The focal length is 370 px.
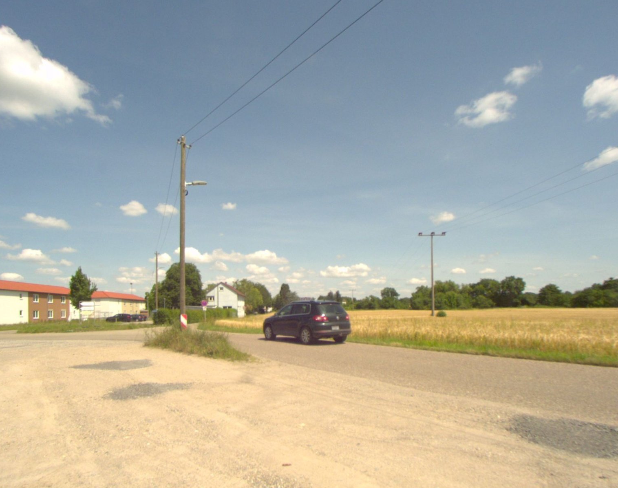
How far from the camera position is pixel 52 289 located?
65.6m

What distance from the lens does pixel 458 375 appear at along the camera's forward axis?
309 inches

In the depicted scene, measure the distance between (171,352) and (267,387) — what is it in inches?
259

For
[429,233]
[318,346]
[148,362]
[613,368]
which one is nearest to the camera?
[613,368]

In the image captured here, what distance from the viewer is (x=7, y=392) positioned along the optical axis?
22.7 ft

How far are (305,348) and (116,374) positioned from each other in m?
6.35

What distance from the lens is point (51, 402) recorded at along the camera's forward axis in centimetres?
603

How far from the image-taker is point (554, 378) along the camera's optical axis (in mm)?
7458

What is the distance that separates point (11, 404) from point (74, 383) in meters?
1.78

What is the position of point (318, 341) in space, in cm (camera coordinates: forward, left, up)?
(1270, -30, -344)

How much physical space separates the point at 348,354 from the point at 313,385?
4.08 meters

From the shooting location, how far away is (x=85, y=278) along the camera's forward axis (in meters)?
36.6

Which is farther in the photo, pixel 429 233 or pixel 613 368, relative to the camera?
pixel 429 233

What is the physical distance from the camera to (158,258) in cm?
4540

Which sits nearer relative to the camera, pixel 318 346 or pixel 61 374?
pixel 61 374

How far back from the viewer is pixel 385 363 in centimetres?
947

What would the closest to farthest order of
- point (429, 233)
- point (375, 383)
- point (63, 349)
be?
point (375, 383), point (63, 349), point (429, 233)

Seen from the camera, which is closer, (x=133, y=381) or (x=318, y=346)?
(x=133, y=381)

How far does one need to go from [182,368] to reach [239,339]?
284 inches

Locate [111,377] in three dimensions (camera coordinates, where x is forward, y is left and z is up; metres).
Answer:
(8.32, 4.87, -3.24)

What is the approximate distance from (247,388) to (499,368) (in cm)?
590

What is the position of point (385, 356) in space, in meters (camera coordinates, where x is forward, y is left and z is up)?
(10.89, -2.25, -3.35)

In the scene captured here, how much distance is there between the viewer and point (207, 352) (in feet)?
35.9
